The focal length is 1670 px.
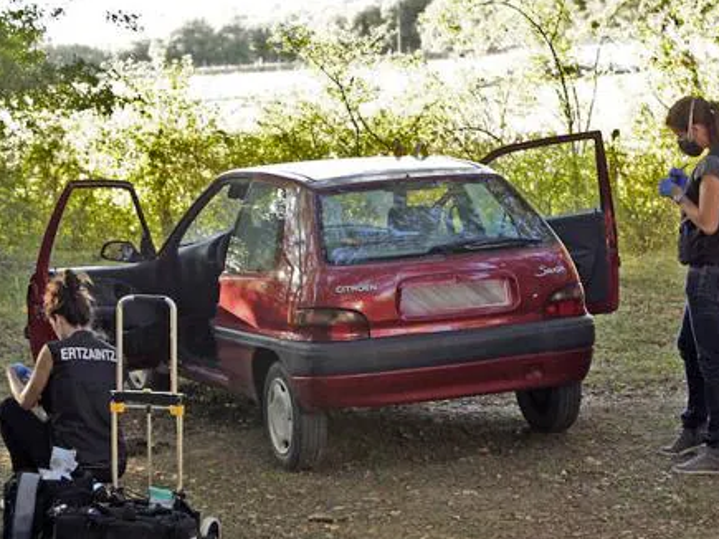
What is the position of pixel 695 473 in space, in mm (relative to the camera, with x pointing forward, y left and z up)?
(8286, -1650, -1004)

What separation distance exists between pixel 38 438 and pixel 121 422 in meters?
2.63

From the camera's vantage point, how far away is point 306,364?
8.26m

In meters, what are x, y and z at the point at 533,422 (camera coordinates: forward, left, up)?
(9.46, -0.98, -0.86)

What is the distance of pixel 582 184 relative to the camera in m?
19.3

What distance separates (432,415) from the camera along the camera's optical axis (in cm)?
1012

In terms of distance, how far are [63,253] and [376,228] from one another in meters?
12.8

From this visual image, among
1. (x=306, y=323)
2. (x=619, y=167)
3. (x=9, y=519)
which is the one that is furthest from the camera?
(x=619, y=167)

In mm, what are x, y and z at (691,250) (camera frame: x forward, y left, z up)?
(8171, -1612, 92)

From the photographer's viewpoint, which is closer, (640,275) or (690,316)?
(690,316)

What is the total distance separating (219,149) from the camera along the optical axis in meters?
20.5

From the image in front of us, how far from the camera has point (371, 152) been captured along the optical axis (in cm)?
1965

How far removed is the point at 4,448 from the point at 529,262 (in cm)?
330

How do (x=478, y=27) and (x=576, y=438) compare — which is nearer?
(x=576, y=438)

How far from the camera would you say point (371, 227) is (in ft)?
28.4

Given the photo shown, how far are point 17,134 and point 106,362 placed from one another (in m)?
13.3

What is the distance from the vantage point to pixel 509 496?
26.4ft

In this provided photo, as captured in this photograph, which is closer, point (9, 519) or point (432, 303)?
point (9, 519)

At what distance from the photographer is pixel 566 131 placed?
19966 mm

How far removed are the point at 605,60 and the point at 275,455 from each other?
42.6 ft

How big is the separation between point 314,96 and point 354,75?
54 centimetres

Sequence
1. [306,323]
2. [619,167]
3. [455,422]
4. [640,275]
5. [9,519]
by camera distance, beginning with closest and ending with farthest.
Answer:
[9,519]
[306,323]
[455,422]
[640,275]
[619,167]

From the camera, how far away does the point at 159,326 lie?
32.0 ft
